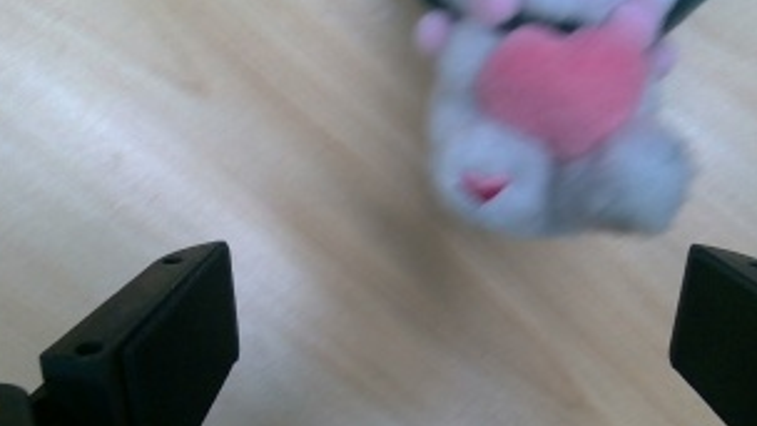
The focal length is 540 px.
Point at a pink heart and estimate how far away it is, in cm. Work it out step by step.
Pixel: (564, 83)
Edges: (507, 40), (629, 117)
Span in pixels = sqrt((629 - 507)**2 + (117 - 40)**2) = 144 px
Physical span ~ 2.6 cm
Depth = focal length * physical span / span in pixels = 540 * 2.6 / 144 = 9.8 cm
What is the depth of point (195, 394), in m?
0.08
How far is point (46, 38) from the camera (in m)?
0.14
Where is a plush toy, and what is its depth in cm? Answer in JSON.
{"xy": [559, 158], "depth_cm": 10.1}
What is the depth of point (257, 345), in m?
0.15
